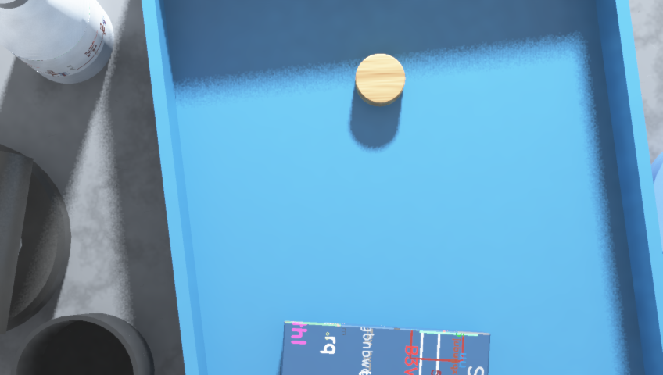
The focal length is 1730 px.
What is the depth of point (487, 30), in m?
1.144
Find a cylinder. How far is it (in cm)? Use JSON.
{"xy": [380, 80], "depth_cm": 112.1}
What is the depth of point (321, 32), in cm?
114.4
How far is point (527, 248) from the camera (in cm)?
113.5
